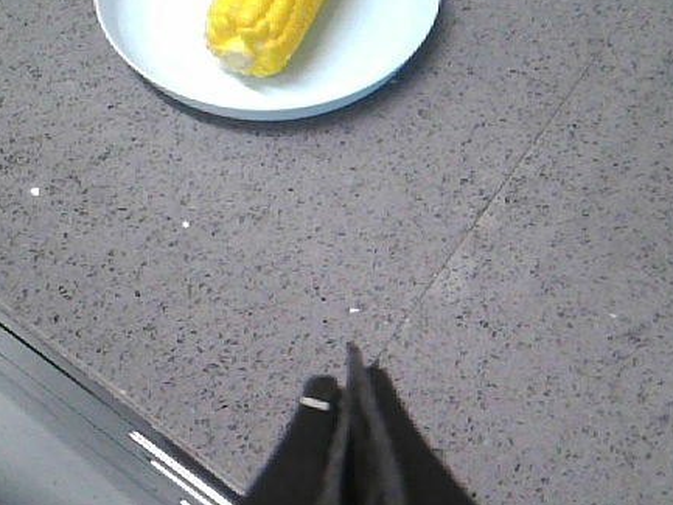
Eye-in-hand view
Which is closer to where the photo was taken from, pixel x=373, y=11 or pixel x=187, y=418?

pixel x=187, y=418

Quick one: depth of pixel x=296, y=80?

0.390 m

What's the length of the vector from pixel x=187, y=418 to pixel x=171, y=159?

0.128 m

